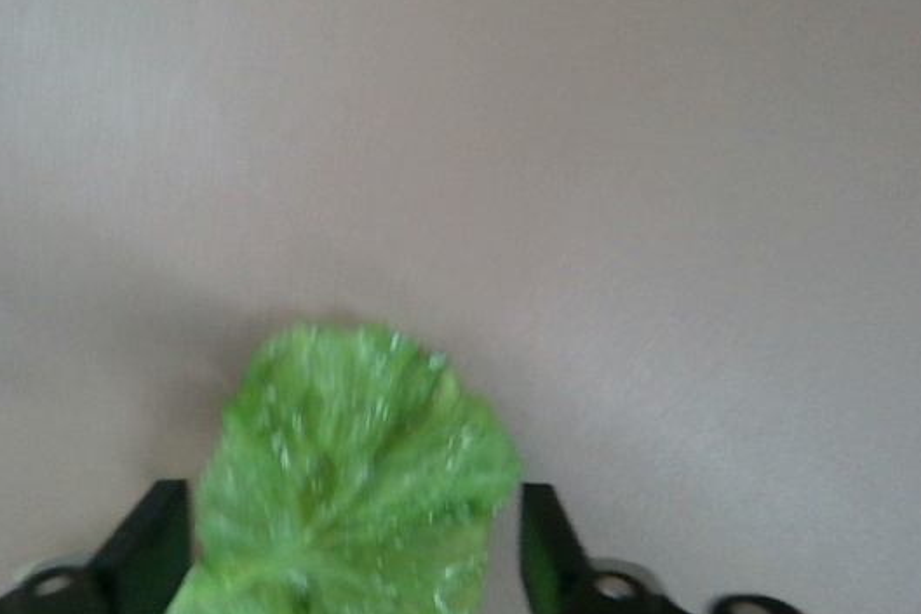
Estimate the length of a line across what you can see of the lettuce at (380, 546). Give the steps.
Actual span ≈ 10.5 cm
Opposite edges: (201, 485), (481, 581)
Apparent span = √((481 - 201)² + (581 - 485)²) = 296 px
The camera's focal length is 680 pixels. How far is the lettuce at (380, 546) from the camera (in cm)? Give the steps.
Depth = focal length · actual span / apparent span = 680 · 10.5 / 296 = 24.1 cm
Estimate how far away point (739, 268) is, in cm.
27.0
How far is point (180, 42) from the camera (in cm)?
22.6
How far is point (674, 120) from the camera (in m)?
0.261
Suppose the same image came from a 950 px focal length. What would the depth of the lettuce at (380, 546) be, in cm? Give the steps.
Depth = focal length · actual span / apparent span = 950 · 10.5 / 296 = 33.7 cm
